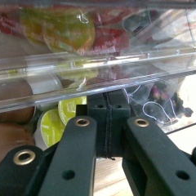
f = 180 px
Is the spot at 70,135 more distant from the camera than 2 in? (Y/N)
Y
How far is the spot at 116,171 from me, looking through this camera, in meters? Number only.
0.236
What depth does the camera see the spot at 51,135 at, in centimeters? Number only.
15.8
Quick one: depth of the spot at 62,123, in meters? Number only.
0.175
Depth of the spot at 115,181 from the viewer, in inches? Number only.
9.0
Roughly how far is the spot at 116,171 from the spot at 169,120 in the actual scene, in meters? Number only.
0.096
